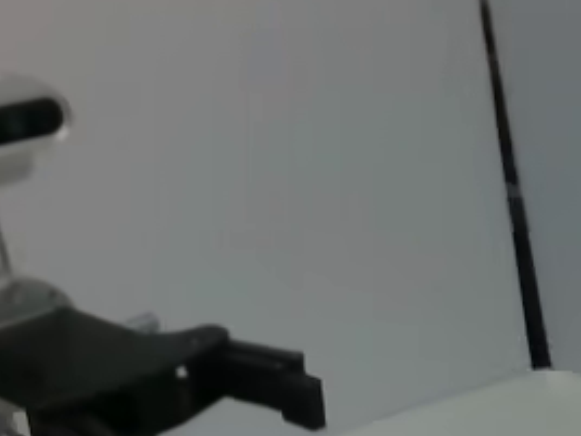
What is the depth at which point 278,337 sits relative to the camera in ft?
3.330

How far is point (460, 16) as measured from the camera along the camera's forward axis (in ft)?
3.421

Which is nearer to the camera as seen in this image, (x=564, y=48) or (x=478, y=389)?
(x=564, y=48)

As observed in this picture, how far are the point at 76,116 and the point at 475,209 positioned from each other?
326 mm

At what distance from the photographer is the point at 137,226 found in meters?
0.971

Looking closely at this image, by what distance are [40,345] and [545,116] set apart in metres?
0.596

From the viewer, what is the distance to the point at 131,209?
96.8 centimetres

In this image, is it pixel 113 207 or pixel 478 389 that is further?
pixel 478 389

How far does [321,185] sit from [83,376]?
55.2 centimetres

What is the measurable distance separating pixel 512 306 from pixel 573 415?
14.0 centimetres

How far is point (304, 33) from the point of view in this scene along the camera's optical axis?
1000 millimetres

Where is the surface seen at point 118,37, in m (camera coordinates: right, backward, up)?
(-0.120, -0.954, 0.125)

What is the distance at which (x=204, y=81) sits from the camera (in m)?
0.979

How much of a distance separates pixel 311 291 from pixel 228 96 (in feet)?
0.531

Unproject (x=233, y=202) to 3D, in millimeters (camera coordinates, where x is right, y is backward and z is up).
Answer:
(-43, -994, 11)

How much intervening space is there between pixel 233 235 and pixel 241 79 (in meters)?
0.115

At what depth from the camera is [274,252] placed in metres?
1.008

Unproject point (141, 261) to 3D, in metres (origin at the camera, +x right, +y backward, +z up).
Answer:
(-0.109, -0.974, -0.032)

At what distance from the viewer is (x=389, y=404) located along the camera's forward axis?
1053mm

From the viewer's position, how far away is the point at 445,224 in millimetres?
1056
